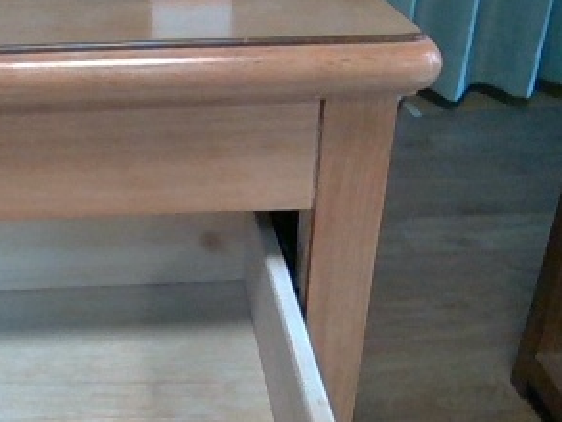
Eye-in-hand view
Measured from the camera, pixel x=426, y=48 is 14.6 inches away.
The estimated depth of pixel x=363, y=317 from the camera is 17.6 inches.
Relative to the camera, pixel x=250, y=87 sits at a depth of 14.0 inches.
Comparing pixel x=77, y=359 with pixel x=73, y=23, the nearer to the camera is pixel x=73, y=23.
